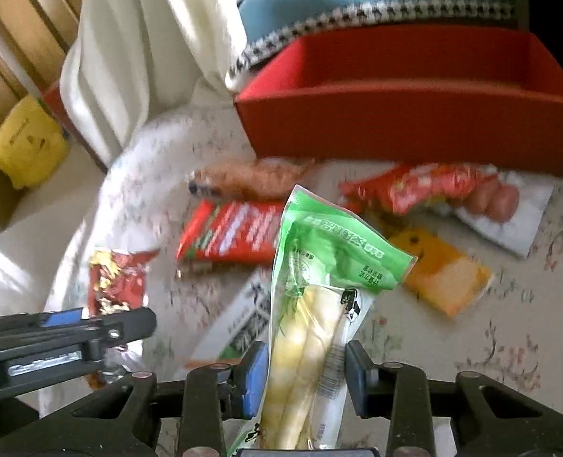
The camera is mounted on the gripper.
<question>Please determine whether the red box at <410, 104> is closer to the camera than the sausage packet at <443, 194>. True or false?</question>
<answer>false</answer>
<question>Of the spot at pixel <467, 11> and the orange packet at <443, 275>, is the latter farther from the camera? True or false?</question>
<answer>false</answer>
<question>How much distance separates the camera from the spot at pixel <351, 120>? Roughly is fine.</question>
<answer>It's about 27 cm away.</answer>
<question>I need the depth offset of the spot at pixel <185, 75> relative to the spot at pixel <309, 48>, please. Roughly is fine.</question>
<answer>Around 7 cm deeper.</answer>
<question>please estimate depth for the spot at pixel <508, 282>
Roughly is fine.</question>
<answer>Approximately 19 cm.</answer>
